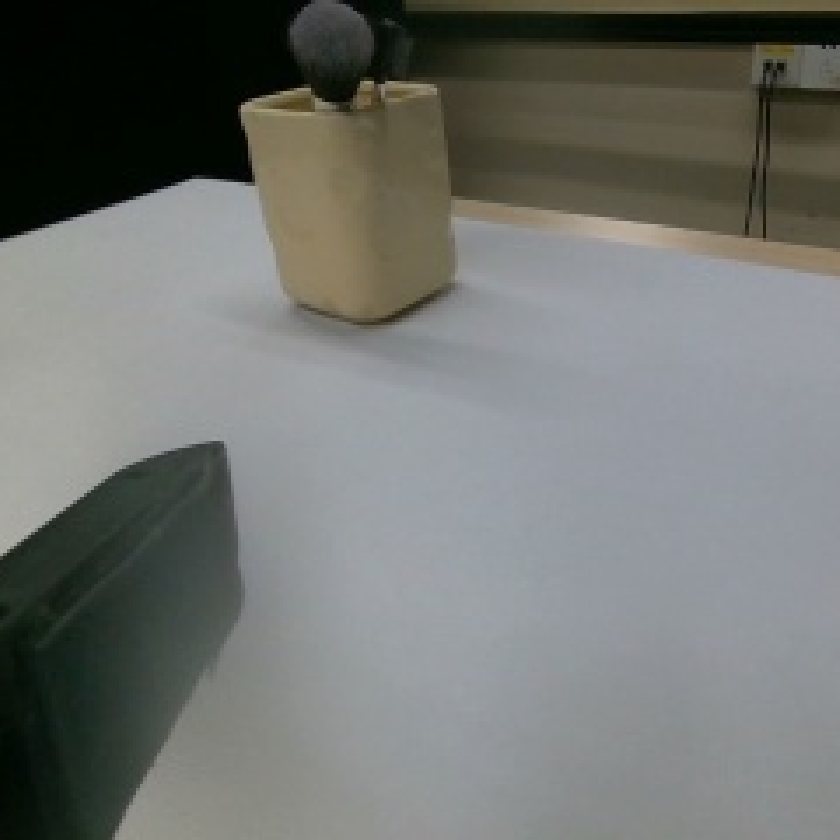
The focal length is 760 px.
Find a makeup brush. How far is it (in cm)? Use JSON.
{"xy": [330, 36], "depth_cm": 31.2}
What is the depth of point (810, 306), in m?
0.398
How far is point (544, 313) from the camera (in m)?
0.407
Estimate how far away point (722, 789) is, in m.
0.177
